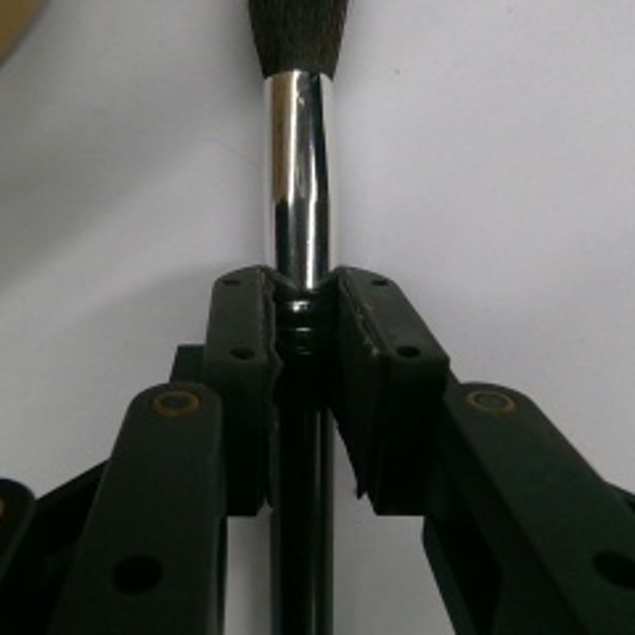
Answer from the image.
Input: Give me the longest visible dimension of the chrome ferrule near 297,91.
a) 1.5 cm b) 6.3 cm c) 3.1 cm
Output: c
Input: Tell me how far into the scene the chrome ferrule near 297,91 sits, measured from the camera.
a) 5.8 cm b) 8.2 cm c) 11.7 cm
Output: b
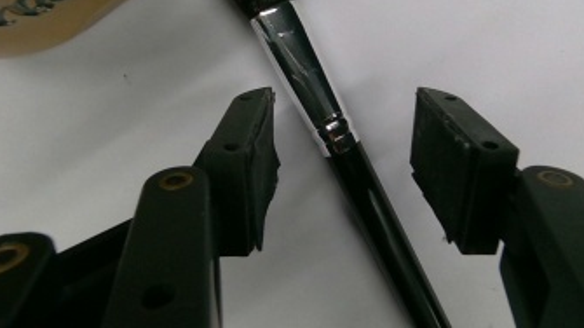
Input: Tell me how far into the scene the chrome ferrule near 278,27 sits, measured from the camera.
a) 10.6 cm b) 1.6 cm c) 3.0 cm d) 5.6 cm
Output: a
